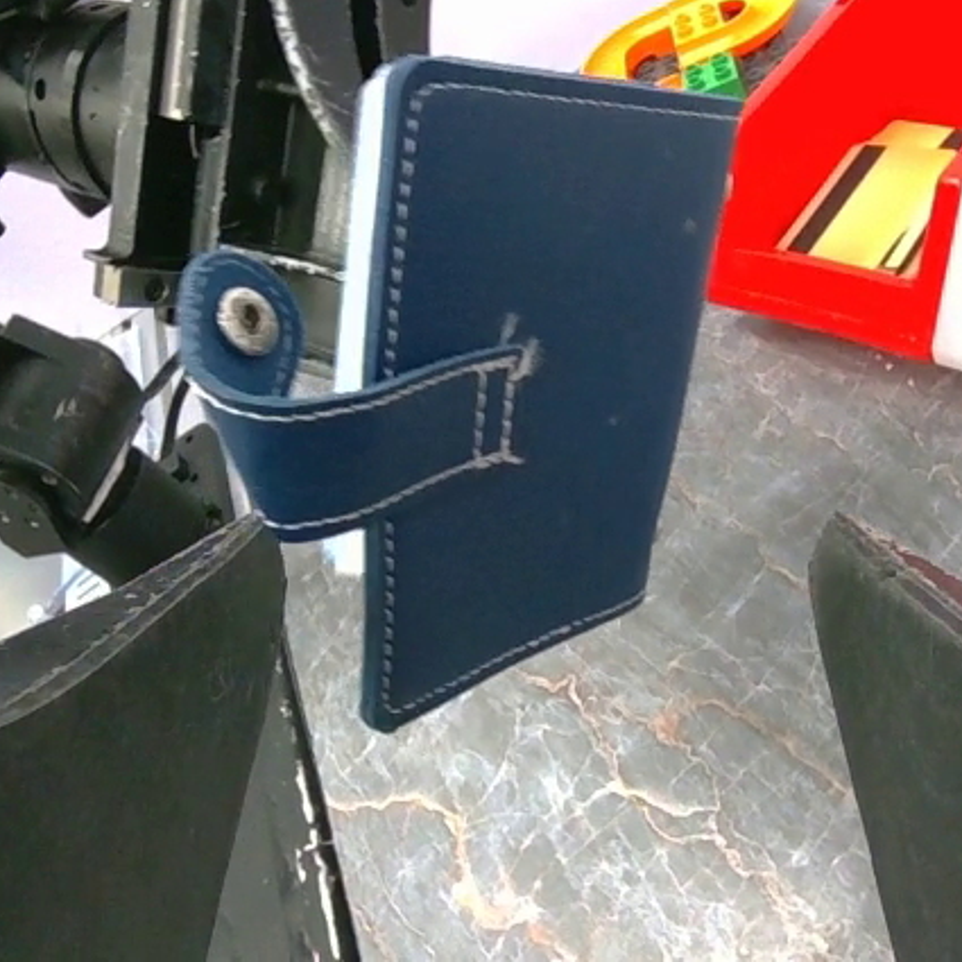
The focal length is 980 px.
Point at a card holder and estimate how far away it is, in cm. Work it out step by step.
Location: (478, 453)
Edges: (364, 713), (486, 63)
Span in pixels = √((486 - 364)² + (713 - 63)²) = 661 px
Physical span ≈ 10.2 cm
Distance = focal length · physical span / span in pixels = 980 · 10.2 / 661 = 15.1 cm
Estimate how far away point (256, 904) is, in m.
0.37
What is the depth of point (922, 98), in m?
0.48
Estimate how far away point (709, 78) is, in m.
0.56
